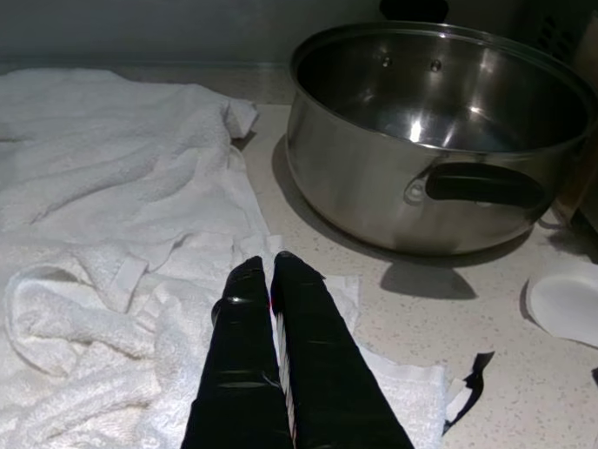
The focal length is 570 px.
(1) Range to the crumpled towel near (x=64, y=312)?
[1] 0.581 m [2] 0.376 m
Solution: 2
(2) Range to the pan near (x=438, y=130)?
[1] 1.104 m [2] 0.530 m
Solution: 2
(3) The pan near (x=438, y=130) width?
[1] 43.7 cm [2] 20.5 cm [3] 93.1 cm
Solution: 2
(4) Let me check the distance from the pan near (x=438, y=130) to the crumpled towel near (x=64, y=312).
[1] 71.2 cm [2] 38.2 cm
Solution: 2
